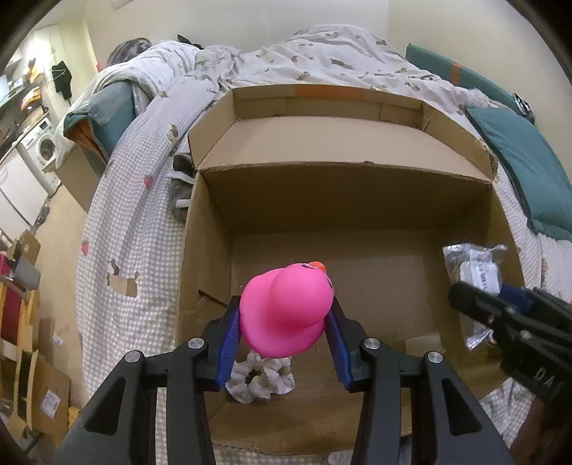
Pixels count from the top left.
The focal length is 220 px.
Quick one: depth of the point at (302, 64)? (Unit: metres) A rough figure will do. That's 0.69 metres.
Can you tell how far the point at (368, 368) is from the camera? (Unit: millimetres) I'd estimate 66 millimetres.
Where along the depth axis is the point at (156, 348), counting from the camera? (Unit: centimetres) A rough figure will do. Close to 19 centimetres.
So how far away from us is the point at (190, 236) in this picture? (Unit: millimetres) 131 millimetres, roughly.
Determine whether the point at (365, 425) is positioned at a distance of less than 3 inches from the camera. yes
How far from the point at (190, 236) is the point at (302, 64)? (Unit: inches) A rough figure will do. Around 37 inches.
